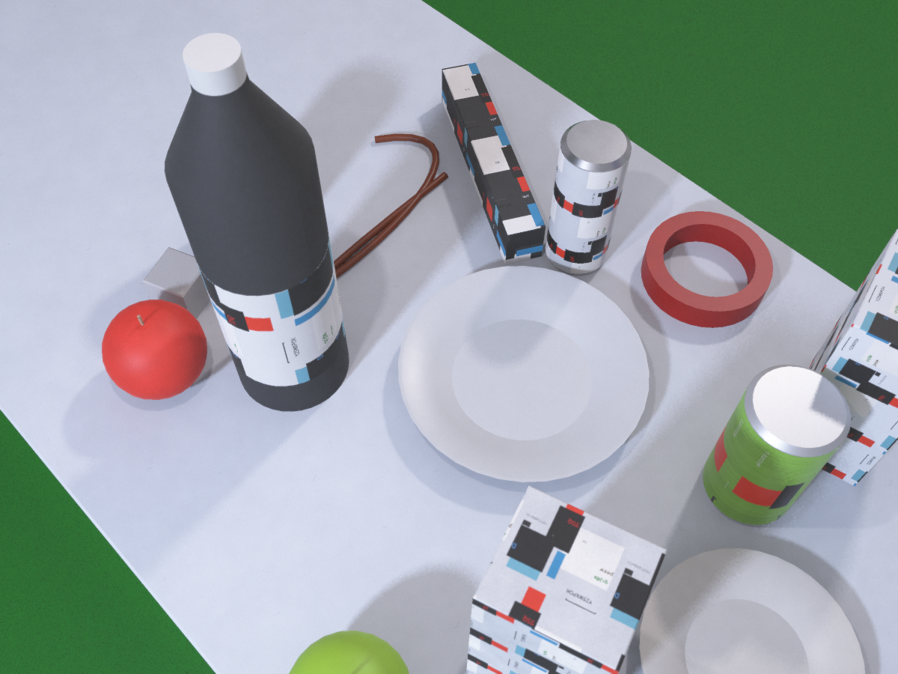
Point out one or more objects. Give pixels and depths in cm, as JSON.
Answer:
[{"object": "can", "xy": [775, 443], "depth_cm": 57.1}]

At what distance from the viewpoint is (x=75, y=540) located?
1570 millimetres

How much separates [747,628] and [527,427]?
20.7 cm

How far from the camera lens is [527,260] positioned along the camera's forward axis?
79.7cm

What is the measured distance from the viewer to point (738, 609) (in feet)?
2.071

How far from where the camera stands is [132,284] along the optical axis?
0.781 m

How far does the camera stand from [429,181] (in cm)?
83.7

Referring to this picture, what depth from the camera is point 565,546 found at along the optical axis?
1.538 ft

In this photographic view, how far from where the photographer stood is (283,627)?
0.627m

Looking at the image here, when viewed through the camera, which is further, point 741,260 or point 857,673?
point 741,260

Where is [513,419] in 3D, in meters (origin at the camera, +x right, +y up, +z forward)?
(0.050, -0.063, 0.709)

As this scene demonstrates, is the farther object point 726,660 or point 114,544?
point 114,544

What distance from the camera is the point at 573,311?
2.475ft

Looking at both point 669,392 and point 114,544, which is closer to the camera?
point 114,544

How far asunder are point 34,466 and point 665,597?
4.423 ft

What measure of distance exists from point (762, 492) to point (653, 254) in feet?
0.763

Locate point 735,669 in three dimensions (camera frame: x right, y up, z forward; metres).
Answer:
(0.189, -0.219, 0.610)

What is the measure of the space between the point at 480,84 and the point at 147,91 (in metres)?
0.328
